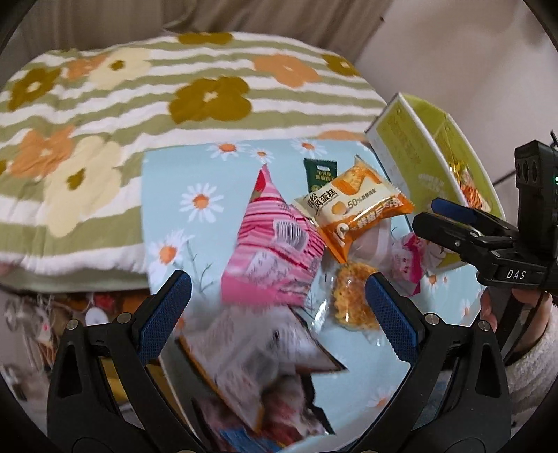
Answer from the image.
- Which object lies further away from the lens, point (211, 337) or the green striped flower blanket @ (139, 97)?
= green striped flower blanket @ (139, 97)
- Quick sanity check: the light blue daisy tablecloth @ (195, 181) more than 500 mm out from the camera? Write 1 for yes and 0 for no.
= 0
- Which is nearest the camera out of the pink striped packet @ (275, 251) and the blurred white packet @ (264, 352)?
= blurred white packet
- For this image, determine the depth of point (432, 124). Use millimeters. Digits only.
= 397
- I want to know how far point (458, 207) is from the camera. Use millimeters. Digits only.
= 176
